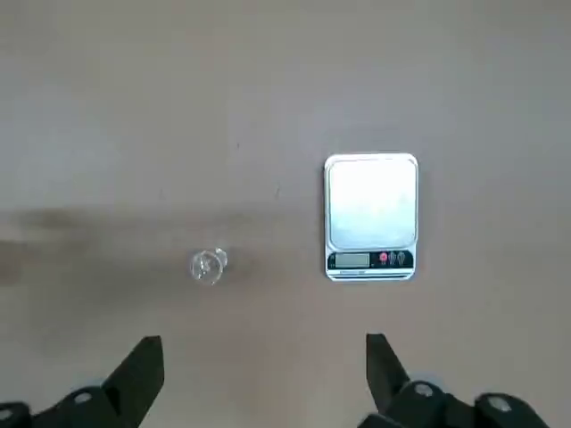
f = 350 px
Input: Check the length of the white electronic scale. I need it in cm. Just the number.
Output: 20.5
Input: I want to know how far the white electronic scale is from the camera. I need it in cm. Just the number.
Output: 54.0
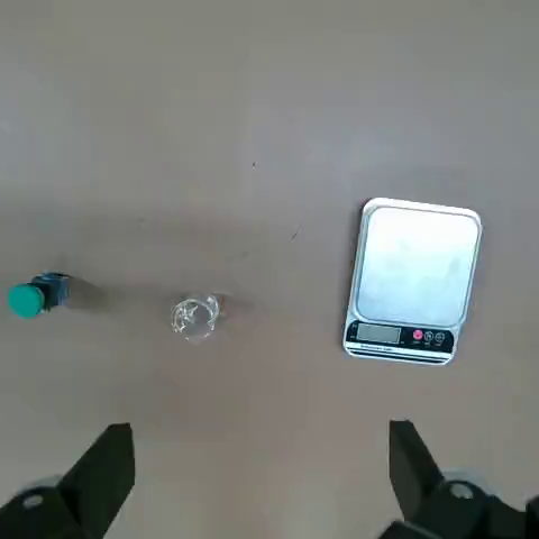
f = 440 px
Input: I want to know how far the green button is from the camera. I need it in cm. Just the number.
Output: 48.1
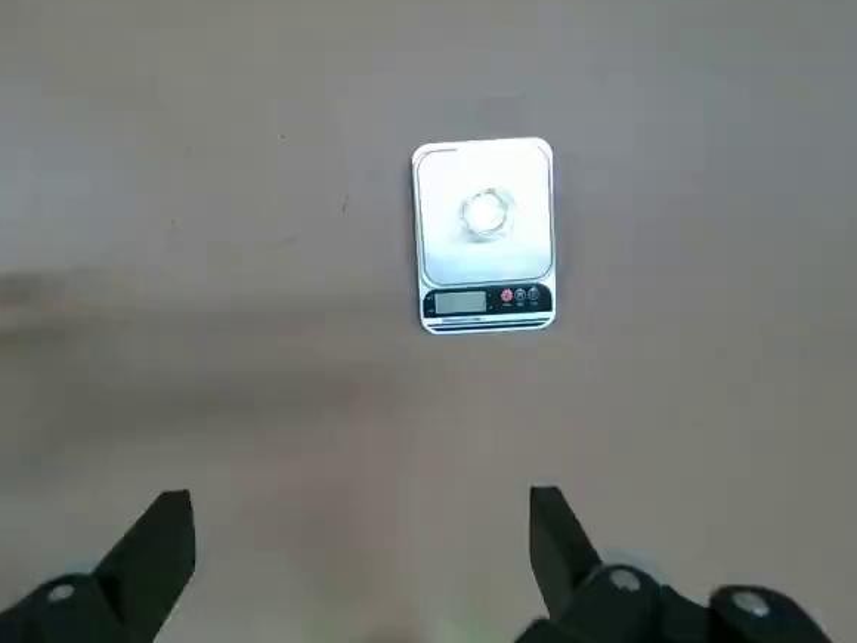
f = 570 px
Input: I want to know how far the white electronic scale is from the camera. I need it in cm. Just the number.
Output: 60.4
